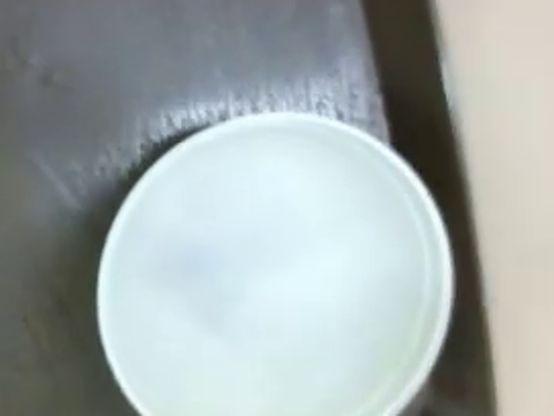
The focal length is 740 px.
Question: How far away from the viewer does the white bowl at <271, 286> sit, in cm? Just the number.
Answer: 27.0

Question: Which has the lower depth value, the spot at <39, 361> or the spot at <532, 366>?
Answer: spot at <39, 361>

Question: Give the depth of the spot at <80, 412> relative to the camera. Report lengths in cm. Just the number.
Answer: 26.5

